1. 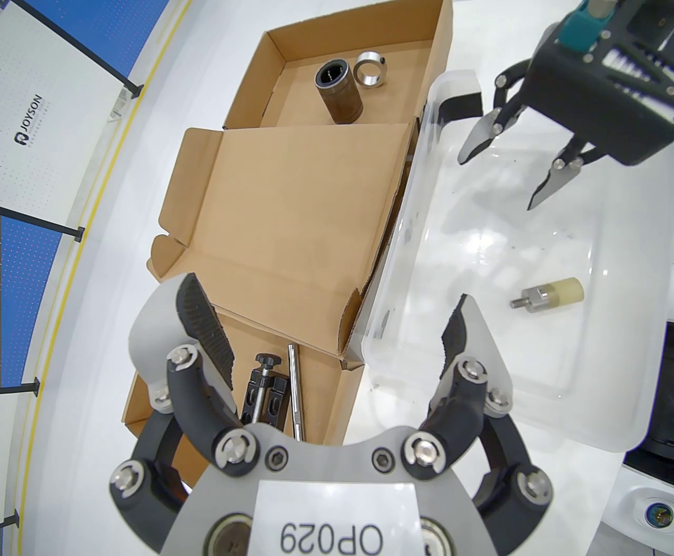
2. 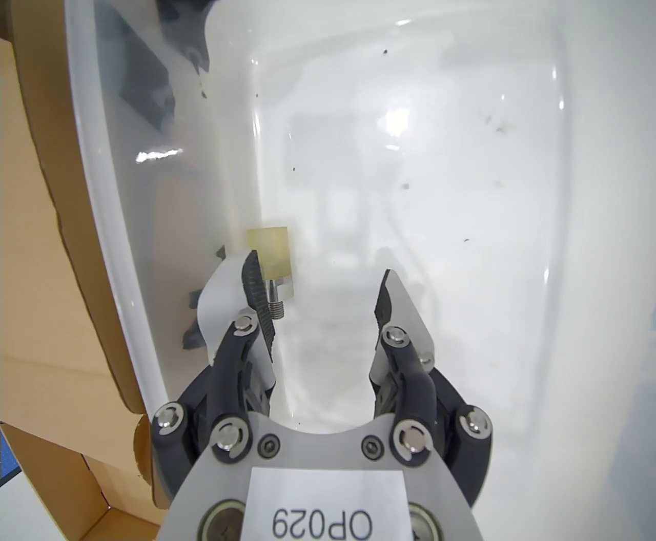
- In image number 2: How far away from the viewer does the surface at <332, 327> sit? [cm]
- 16.9cm
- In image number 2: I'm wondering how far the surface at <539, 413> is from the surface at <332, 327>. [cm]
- 14.6cm
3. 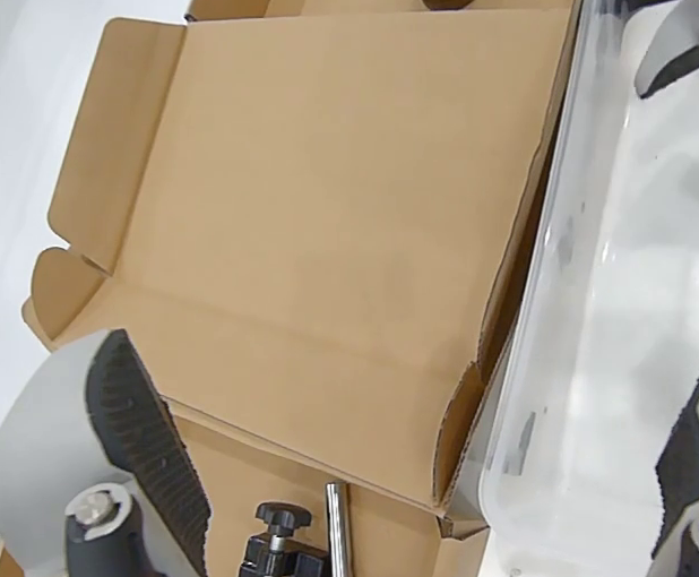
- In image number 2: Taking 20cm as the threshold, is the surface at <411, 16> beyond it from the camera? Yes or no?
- no
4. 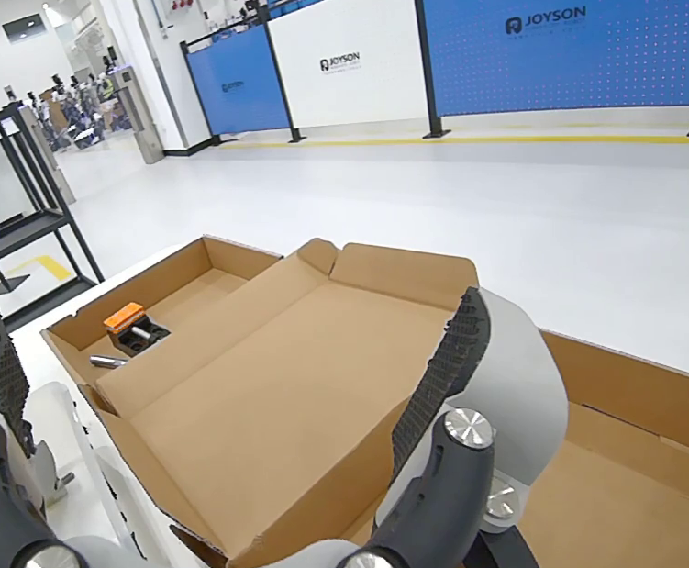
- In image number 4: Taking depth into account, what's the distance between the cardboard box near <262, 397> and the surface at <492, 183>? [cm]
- 226.5cm
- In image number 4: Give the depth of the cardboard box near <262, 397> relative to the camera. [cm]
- 41.5cm
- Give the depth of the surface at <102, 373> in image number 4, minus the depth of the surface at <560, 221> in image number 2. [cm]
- 44.6cm
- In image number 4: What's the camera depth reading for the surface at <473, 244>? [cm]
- 200.9cm
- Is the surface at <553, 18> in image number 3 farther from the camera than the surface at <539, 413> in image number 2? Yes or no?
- yes
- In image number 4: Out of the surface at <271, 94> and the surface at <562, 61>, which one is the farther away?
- the surface at <271, 94>
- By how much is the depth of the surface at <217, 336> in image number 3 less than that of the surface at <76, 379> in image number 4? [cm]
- 9.3cm
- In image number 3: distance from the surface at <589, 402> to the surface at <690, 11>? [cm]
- 18.7cm
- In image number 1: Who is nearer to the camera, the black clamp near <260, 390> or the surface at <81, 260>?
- the black clamp near <260, 390>
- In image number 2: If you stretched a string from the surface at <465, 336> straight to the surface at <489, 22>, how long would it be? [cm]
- 17.3cm
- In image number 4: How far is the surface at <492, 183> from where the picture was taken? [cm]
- 244.6cm
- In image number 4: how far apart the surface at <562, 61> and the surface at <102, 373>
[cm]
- 296.6cm
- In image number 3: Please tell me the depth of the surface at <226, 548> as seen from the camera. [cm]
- 36.7cm
